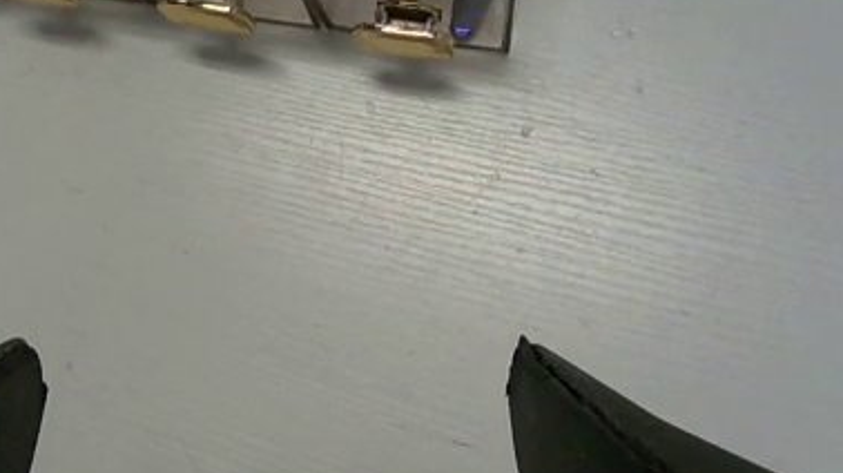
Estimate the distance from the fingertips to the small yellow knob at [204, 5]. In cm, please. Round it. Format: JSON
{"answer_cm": 24}
